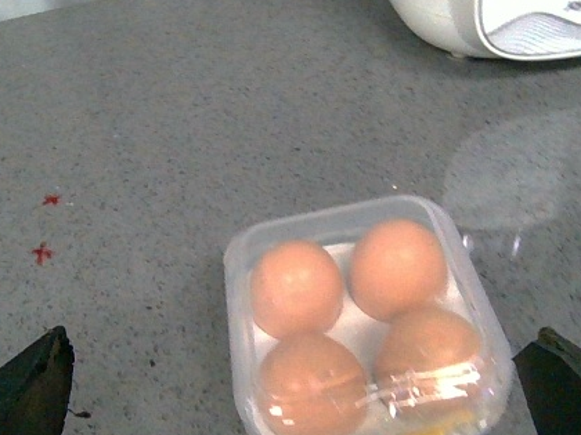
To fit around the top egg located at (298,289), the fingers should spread 39 mm.
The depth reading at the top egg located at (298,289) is 222 mm.
